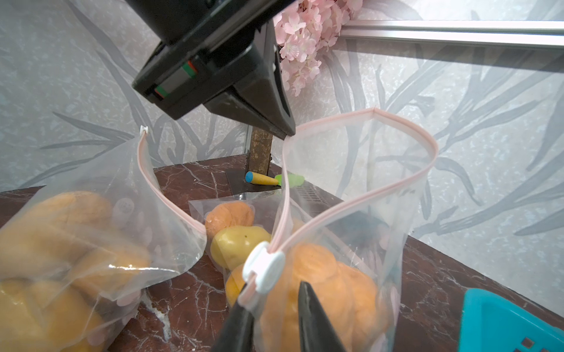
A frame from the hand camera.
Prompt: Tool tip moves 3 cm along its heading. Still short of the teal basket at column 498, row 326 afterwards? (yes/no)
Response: Yes

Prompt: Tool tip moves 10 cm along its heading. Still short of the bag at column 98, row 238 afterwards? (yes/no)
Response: No

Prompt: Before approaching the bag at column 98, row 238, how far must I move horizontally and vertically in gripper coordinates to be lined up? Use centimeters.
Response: Left by 14.0 cm and down by 2.2 cm

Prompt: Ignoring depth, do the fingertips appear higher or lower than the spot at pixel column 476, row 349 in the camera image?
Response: Higher

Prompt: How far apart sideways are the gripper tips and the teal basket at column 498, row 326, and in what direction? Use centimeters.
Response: Right by 21.2 cm

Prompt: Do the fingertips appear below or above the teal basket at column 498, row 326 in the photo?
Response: Above

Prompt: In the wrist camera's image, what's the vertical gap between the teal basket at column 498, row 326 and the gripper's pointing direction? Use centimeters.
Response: Down by 11.6 cm

